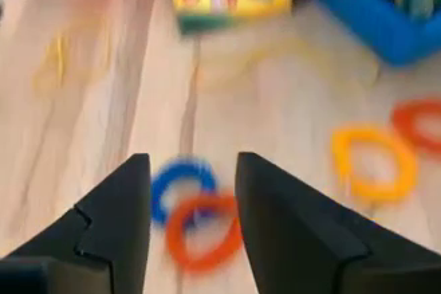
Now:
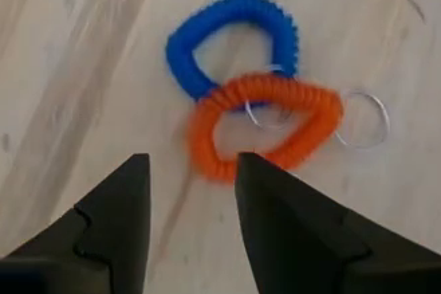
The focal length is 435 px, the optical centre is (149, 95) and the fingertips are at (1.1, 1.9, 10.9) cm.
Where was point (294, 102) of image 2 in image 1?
[222, 207]
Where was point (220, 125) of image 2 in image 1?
[187, 237]
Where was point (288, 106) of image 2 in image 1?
[221, 212]
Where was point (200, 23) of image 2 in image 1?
[157, 180]
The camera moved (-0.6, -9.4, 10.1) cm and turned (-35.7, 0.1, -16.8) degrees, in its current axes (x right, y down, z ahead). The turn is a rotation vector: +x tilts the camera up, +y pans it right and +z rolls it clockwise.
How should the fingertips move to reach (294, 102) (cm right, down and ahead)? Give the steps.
Same point in image 1: (222, 207)
Lens distortion: small
Without the rotation = (222, 207) rotated by (35.7, -0.1, 16.8) degrees = (228, -53)
Parallax in y = -53 - 102 = -155 px
Pixels from centre = -53 - 95 = -148 px
Depth = (focal length * move down - pixels from centre * move ahead) / parallax = (435 * (-9.4) - (-148) * 10.1) / (-155) = (-4089 - (-1494.8)) / (-155) = -2594.2 / (-155) = 16.7 cm
Right of the camera = (x - centre x) * depth / focal length = (294 - 149) * 16.7 / 435 = 5.6 cm
Down from the camera = (y - centre y) * depth / focal length = (102 - 95) * 16.7 / 435 = 0.3 cm
From the fingertips = (right, down, depth) - fingertips = (5.6, 0.3, 16.7) - (1.1, 1.9, 10.9) = (4.5, -1.6, 5.8) cm
Between the fingers? no
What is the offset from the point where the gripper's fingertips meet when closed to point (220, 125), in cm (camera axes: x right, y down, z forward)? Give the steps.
Same point in image 1: (187, 237)
Lens distortion: small
Without the rotation = (187, 237) rotated by (35.7, -0.1, 16.8) degrees = (184, -34)
Parallax in y = -34 - 125 = -159 px
Pixels from centre = -34 - 95 = -129 px
Depth = (focal length * move down - pixels from centre * move ahead) / parallax = (435 * (-9.4) - (-129) * 10.1) / (-159) = (-4089 - (-1302.9)) / (-159) = -2786.1 / (-159) = 17.5 cm
Right of the camera = (x - centre x) * depth / focal length = (220 - 149) * 17.5 / 435 = 2.9 cm
Down from the camera = (y - centre y) * depth / focal length = (125 - 95) * 17.5 / 435 = 1.2 cm
From the fingertips = (right, down, depth) - fingertips = (2.9, 1.2, 17.5) - (1.1, 1.9, 10.9) = (1.8, -0.7, 6.6) cm
Between the fingers? no
